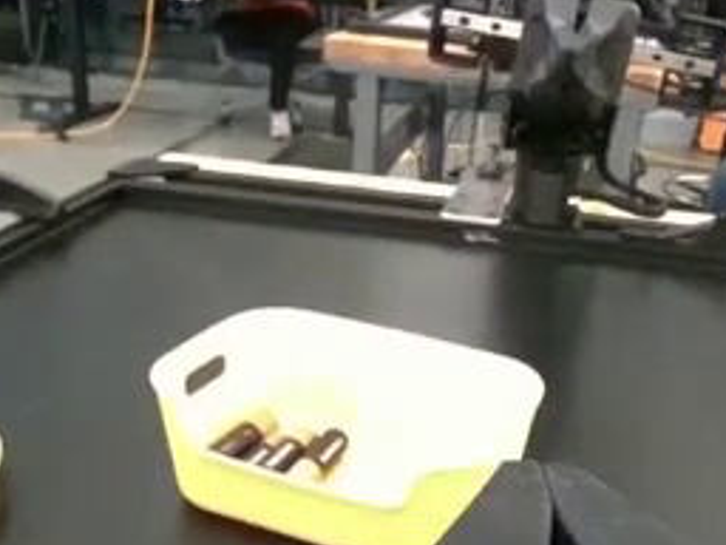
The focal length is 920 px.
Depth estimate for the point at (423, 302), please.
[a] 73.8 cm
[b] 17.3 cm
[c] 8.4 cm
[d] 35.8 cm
[a] 73.8 cm

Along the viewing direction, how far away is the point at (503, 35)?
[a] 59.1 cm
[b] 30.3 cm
[a] 59.1 cm

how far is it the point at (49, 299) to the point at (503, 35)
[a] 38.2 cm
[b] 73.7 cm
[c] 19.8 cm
[a] 38.2 cm

